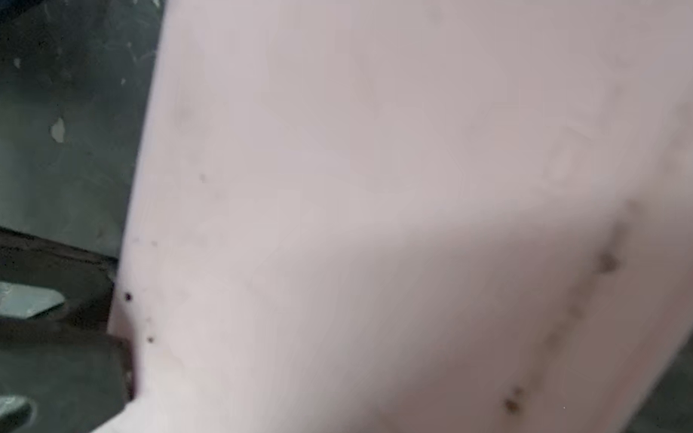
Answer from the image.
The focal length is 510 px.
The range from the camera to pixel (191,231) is nine centimetres.
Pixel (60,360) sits nine centimetres from the camera.
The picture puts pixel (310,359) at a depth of eight centimetres.
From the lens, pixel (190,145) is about nine centimetres away.
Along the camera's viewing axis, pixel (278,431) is eight centimetres out.
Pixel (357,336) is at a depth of seven centimetres.
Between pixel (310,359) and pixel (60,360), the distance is five centimetres.
